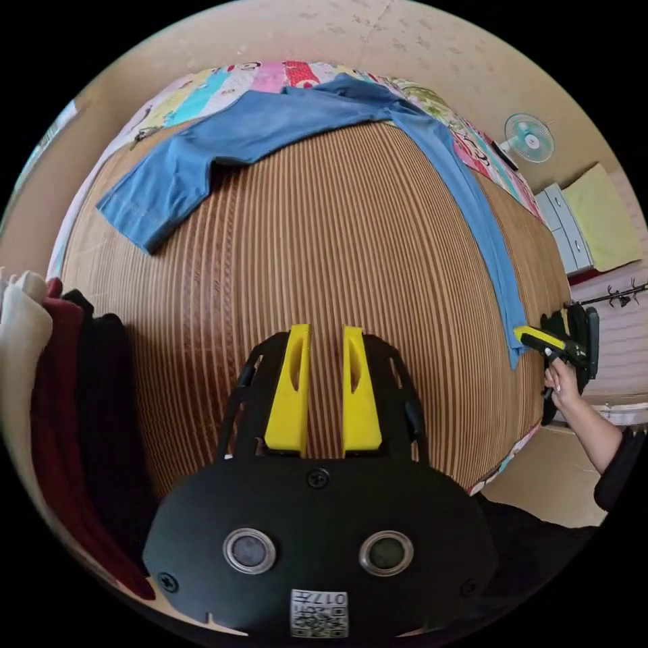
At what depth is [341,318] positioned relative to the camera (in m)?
0.192

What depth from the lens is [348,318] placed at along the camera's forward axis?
19.5cm
